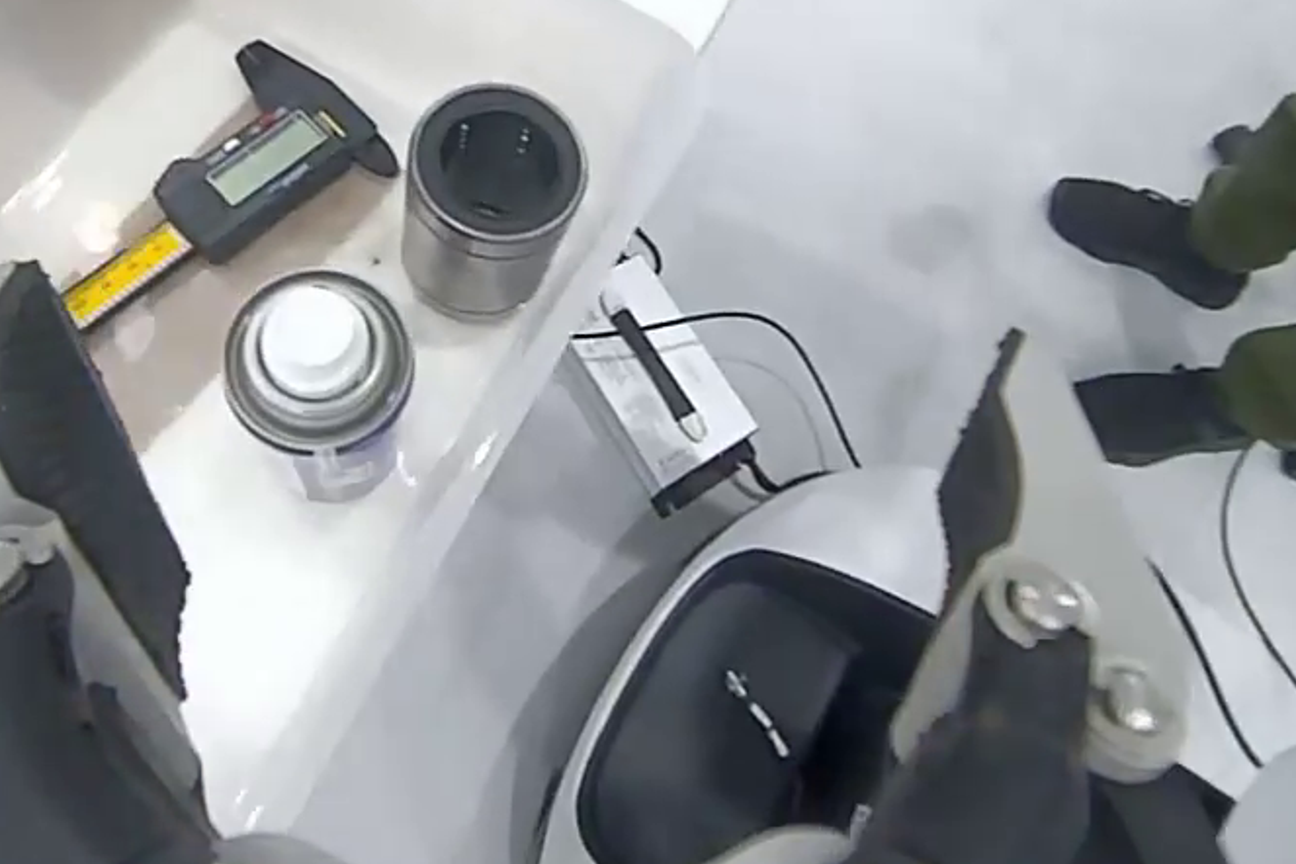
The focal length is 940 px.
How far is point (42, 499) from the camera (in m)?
0.093
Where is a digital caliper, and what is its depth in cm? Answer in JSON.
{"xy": [243, 196], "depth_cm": 30.8}
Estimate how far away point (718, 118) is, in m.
1.266
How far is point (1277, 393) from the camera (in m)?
0.982
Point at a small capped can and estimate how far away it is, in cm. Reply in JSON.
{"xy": [315, 382], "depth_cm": 20.1}
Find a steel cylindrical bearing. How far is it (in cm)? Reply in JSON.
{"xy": [491, 208], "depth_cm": 28.5}
